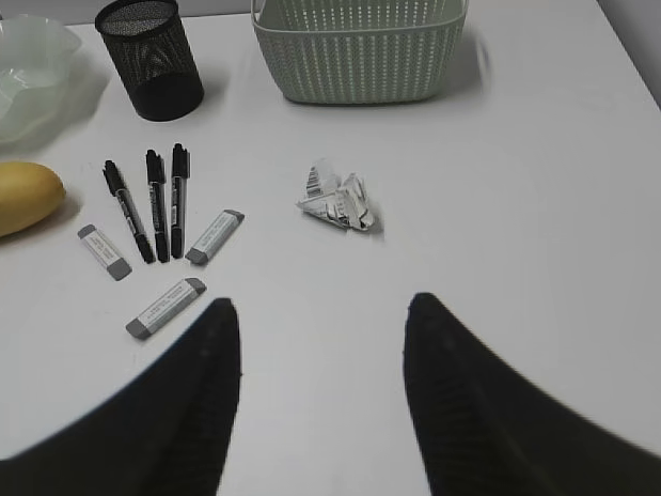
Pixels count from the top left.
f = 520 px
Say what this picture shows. A white table holds pens, small grey-and-white sticks, a crumpled wrapper and a few containers, with two dark gripper fingers in the foreground.
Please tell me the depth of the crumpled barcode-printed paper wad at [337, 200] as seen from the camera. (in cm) approx. 44.5 centimetres
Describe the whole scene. Two dark, blurry gripper fingers reach over a white tabletop. On the left are three black pens, three small grey-and-white sticks and a rounded yellowish object, with a crumpled piece of printed wrapper nearer the middle. A pale translucent container, a black mesh cup and a grey woven-look basket stand along the back.
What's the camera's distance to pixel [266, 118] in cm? approx. 52.5 centimetres
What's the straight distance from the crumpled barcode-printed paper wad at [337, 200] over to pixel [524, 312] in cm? approx. 17.3 centimetres
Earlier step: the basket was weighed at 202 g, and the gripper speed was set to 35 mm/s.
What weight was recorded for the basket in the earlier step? 202 g
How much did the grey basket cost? Can't tell from the photo.
